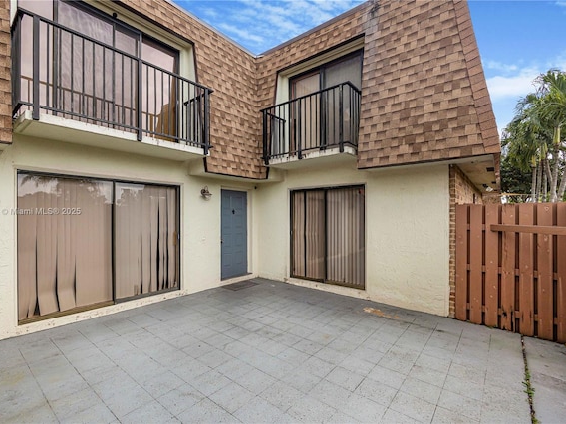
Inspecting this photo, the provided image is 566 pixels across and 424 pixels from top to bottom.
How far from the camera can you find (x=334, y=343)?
11.8 feet

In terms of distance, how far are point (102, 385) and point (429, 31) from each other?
265 inches

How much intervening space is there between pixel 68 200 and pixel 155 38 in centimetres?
361

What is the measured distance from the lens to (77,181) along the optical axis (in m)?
4.25

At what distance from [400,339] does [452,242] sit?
6.64ft

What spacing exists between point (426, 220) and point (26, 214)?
6.52m

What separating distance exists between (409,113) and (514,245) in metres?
2.64

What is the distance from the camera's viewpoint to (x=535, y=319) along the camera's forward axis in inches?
156

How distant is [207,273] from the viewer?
6110 mm

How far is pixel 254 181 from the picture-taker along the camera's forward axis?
6.98 metres

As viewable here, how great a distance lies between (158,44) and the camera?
17.4 feet

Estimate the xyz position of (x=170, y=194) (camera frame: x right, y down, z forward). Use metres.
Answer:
(-2.43, -0.37, 5.57)

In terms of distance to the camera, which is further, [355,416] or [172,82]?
[172,82]

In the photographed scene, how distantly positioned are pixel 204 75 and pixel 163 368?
543 cm

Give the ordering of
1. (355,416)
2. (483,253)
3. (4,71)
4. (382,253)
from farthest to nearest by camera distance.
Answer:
(382,253) → (483,253) → (4,71) → (355,416)

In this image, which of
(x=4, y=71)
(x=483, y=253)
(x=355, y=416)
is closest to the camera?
(x=355, y=416)

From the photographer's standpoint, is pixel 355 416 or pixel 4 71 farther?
pixel 4 71

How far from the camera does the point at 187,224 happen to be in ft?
18.7

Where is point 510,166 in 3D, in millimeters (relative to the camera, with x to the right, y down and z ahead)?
(16477, -3293, 19892)

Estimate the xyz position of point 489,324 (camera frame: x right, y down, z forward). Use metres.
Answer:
(3.24, 1.78, 4.30)

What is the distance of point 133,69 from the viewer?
15.9ft

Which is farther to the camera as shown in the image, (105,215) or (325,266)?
(325,266)

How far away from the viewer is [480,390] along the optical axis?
2.67m
